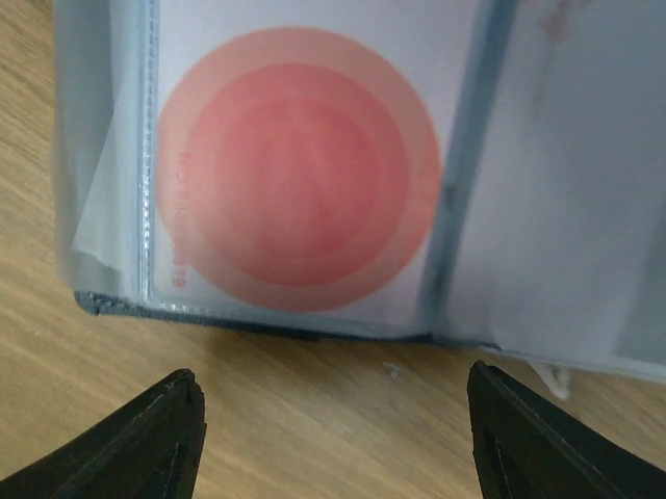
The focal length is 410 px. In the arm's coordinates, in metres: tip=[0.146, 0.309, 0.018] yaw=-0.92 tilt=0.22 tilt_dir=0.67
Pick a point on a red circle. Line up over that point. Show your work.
Red circle: pixel (297, 166)
Where the gripper would land: (336, 372)
Gap right in the image ≈ -0.007 m
Gap up in the image ≈ 0.052 m
Image right, in the arm's axes = (cos(yaw), sin(yaw)) = (cos(-0.92), sin(-0.92)) = (0.606, -0.796)
Image up, in the arm's axes = (-sin(yaw), cos(yaw)) = (0.796, 0.606)
Move = gap right × image right + gap up × image up = -0.007 × (0.606, -0.796) + 0.052 × (0.796, 0.606) = (0.037, 0.037) m
Target = tip + move = (0.146, 0.309) + (0.037, 0.037) = (0.183, 0.346) m
Distance to move = √(0.037² + 0.037²) = 0.052 m
Lined up before moving (within 0.02 m)? 0.052 ≥ 0.02, so no
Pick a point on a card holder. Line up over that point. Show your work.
Card holder: pixel (541, 187)
Where the gripper would land: (336, 372)
Gap right in the image ≈ 0.039 m
Gap up in the image ≈ 0.048 m
Image right, in the arm's axes = (cos(yaw), sin(yaw)) = (cos(-0.92), sin(-0.92)) = (0.606, -0.796)
Image up, in the arm's axes = (-sin(yaw), cos(yaw)) = (0.796, 0.606)
Move = gap right × image right + gap up × image up = 0.039 × (0.606, -0.796) + 0.048 × (0.796, 0.606) = (0.062, -0.002) m
Target = tip + move = (0.146, 0.309) + (0.062, -0.002) = (0.208, 0.307) m
Distance to move = √(0.062² + (-0.002)²) = 0.062 m
Lined up before moving (within 0.02 m)? 0.062 ≥ 0.02, so no
